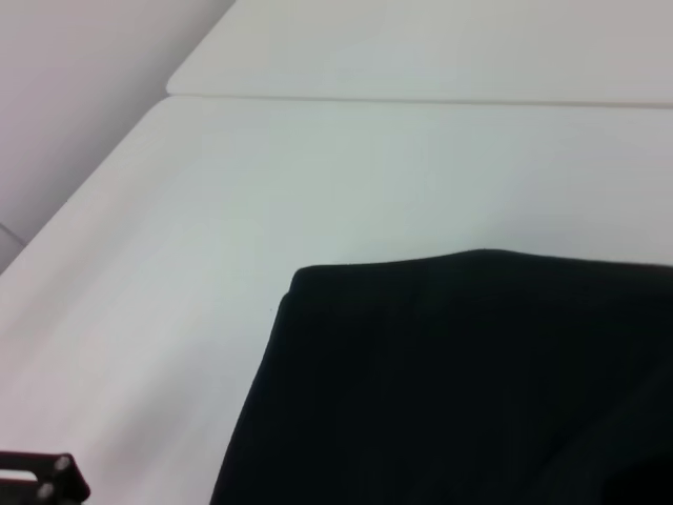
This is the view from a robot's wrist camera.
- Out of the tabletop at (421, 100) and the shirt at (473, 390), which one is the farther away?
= tabletop
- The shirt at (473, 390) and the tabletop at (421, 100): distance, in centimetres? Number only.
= 24.3
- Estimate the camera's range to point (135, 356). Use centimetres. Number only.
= 43.9
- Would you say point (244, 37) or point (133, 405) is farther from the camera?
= point (244, 37)
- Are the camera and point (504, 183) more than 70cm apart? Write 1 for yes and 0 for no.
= 0
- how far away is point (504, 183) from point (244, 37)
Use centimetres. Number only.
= 43.5
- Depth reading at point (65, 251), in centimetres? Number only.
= 59.4
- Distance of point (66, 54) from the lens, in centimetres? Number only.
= 69.5
